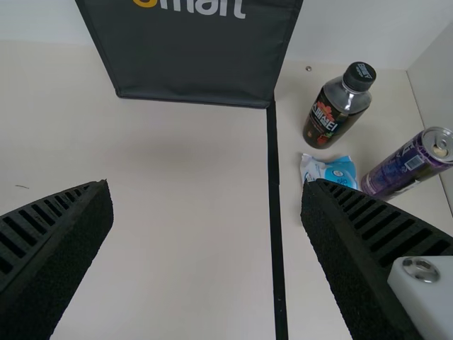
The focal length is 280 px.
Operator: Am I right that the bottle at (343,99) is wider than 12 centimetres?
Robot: No
